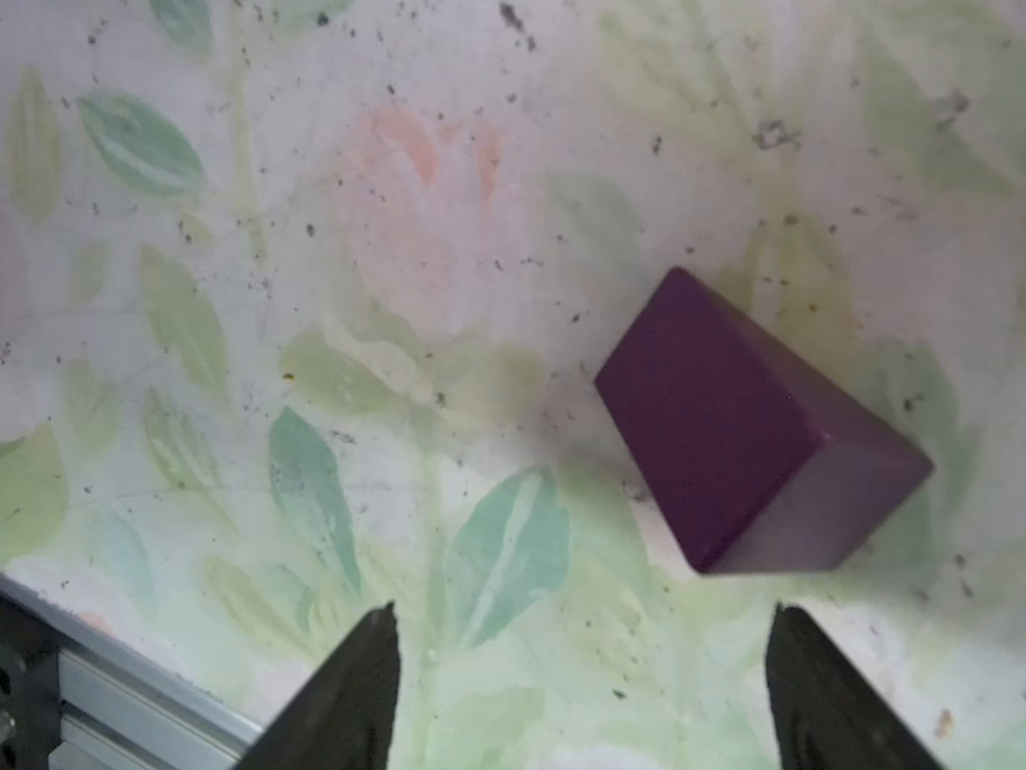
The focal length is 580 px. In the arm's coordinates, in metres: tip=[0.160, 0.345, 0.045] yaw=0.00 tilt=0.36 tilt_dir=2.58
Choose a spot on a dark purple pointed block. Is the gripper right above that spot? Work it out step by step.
Dark purple pointed block: pixel (776, 471)
Spot straight below the gripper: (623, 519)
Gap right in the picture ~ 0.028 m
Gap up in the picture ~ 0.032 m
Picture right, in the arm's axes = (cos(yaw), sin(yaw)) = (cos(0.00), sin(0.00)) = (1.000, 0.000)
Picture up, in the arm's axes = (-sin(yaw), cos(yaw)) = (0.000, 1.000)
Move = gap right * picture right + gap up * picture up = 0.028 * (1.000, 0.000) + 0.032 * (0.000, 1.000) = (0.028, 0.032) m
New position = tip + move = (0.160, 0.345) + (0.028, 0.032) = (0.188, 0.377) m
Distance to move = sqrt(0.028**2 + 0.032**2) = 0.043 m
Lined up (within 0.02 m)? 0.043 >= 0.02, so no
